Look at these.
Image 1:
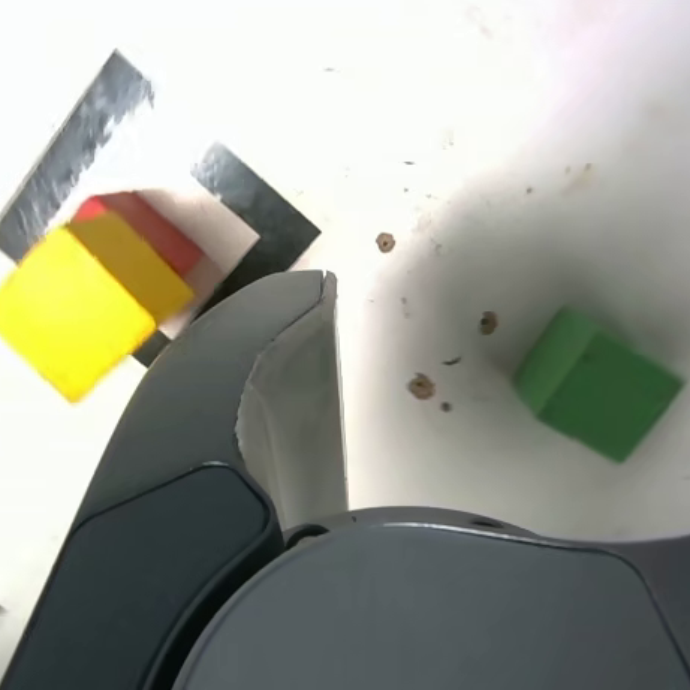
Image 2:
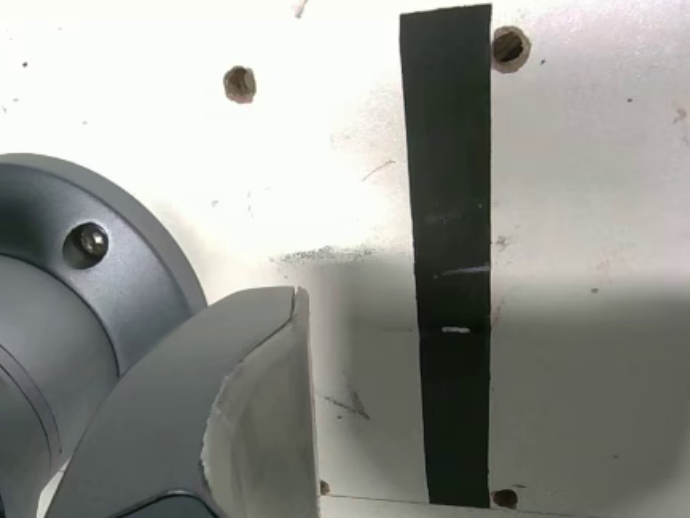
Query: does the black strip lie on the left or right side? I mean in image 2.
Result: right
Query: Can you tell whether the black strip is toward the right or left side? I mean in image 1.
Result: left
